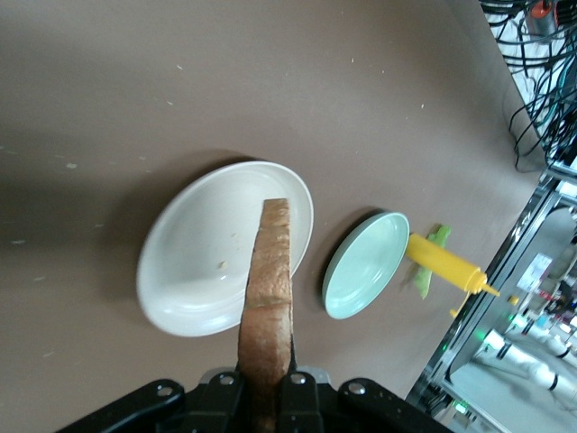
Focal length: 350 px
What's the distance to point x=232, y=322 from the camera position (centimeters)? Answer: About 39.9 cm from the camera.
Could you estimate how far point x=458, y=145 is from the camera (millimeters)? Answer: I'd estimate 640 mm.
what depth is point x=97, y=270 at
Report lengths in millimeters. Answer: It's about 286 mm away.
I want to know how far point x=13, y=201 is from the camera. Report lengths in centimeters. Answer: It's about 22.5 cm away.
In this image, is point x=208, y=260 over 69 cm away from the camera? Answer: No
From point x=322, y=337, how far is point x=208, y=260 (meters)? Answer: It's about 0.361 m.
